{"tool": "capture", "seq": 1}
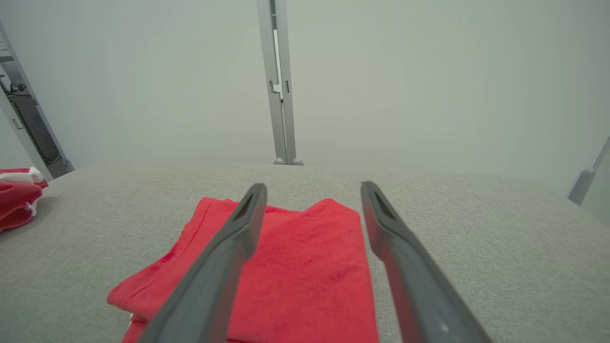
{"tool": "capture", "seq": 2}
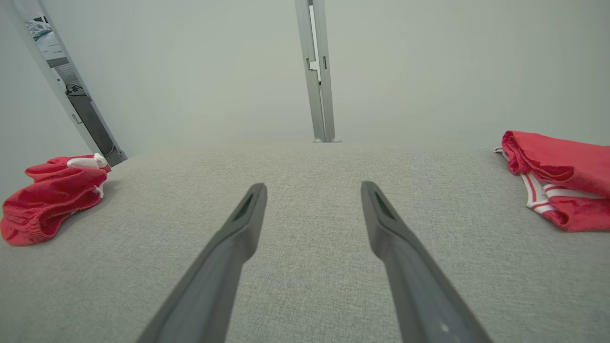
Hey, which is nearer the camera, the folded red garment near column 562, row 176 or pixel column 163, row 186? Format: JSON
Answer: {"value": "folded red garment near column 562, row 176"}
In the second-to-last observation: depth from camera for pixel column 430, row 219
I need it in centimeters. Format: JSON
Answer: {"value_cm": 31.8}
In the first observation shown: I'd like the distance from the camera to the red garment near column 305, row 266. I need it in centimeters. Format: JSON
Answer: {"value_cm": 22.1}
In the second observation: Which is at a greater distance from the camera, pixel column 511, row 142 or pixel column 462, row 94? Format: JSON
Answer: {"value": "pixel column 462, row 94"}
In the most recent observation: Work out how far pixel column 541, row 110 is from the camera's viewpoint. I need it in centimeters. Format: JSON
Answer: {"value_cm": 61.5}
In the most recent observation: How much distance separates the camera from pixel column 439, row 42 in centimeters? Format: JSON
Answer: {"value_cm": 60.2}
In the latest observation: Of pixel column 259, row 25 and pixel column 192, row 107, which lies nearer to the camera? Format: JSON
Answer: {"value": "pixel column 259, row 25"}
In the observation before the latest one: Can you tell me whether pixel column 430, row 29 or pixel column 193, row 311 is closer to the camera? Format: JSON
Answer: {"value": "pixel column 193, row 311"}
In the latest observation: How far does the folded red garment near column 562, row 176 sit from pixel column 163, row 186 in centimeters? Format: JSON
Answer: {"value_cm": 55.2}
